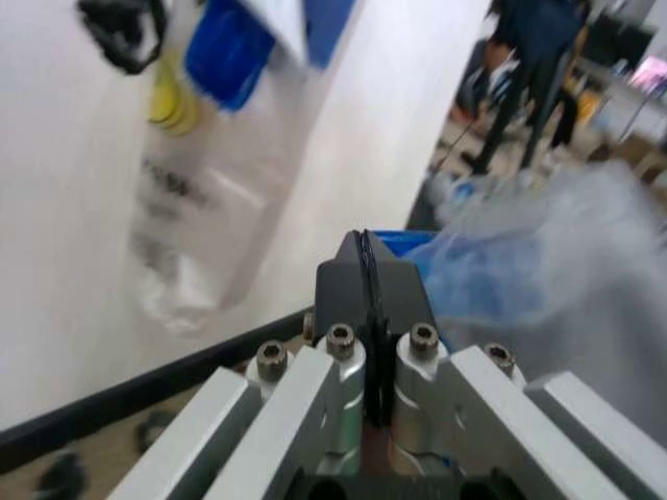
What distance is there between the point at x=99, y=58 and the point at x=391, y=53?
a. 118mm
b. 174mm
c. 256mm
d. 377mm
d
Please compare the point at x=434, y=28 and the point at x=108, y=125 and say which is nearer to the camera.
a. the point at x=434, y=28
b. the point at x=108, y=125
b
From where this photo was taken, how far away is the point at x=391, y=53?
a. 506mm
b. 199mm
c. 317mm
a
